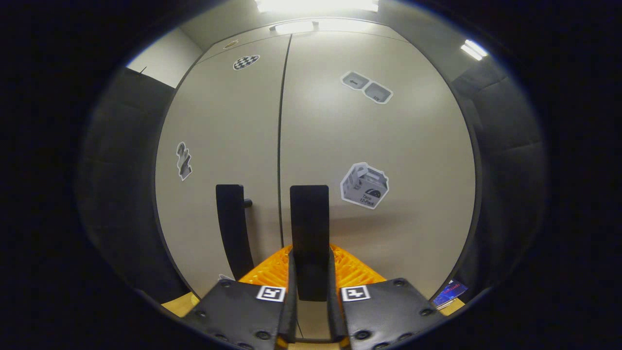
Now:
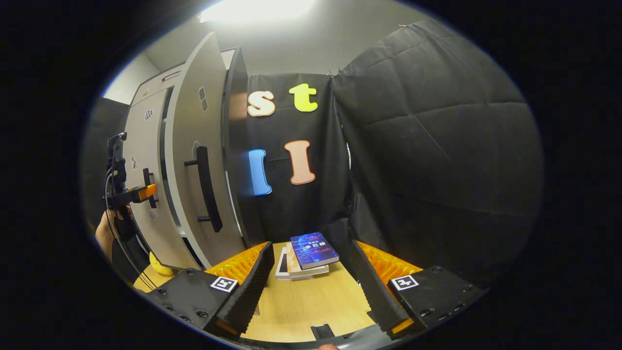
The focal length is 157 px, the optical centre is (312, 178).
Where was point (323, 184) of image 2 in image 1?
hidden
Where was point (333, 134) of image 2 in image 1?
hidden
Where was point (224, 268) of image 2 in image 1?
on the gripper
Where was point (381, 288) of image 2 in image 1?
on the gripper
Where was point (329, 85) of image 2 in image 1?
hidden
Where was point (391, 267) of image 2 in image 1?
on the gripper
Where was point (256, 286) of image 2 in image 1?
on the gripper
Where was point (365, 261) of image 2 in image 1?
on the gripper
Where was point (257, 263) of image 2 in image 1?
on the gripper
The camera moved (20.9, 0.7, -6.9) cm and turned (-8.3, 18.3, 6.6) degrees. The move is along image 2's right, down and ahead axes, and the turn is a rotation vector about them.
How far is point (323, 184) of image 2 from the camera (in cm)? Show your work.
Match in image 1: hidden, so can't triangulate
Depth ≈ 95.6 cm
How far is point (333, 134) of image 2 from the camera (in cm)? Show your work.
Match in image 1: hidden, so can't triangulate
Depth ≈ 94.9 cm
